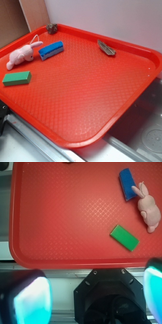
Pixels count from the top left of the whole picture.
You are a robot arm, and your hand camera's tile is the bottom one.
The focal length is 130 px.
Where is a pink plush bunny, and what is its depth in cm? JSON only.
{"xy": [149, 211], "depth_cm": 27.2}
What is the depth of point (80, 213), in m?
0.30
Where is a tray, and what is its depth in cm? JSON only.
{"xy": [66, 214], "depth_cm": 29.5}
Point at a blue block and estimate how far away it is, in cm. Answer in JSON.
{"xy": [127, 184], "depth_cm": 29.4}
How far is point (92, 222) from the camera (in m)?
0.29
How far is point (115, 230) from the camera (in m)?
0.29
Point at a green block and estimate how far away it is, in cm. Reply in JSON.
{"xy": [124, 237], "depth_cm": 28.6}
